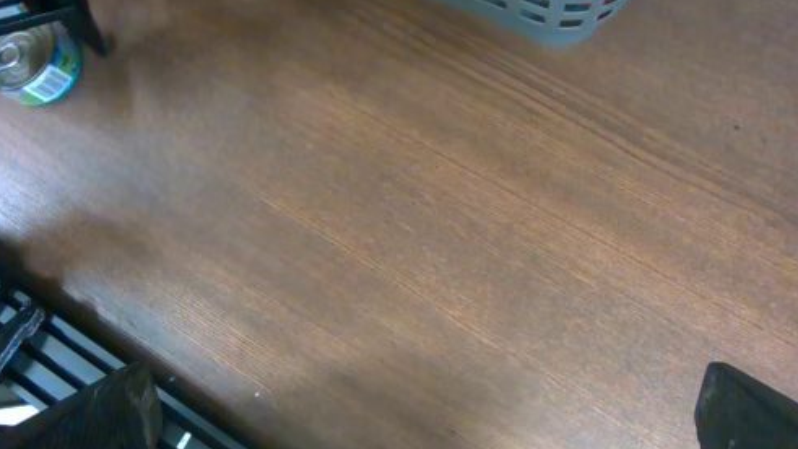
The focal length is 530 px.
need to line the fingers up with the metal rail at 13,345, which way, left or right?
Answer:
Left
How far away along the pointing direction is the metal rail at 13,345 from the gripper fingertips?
Answer:
23.2 centimetres
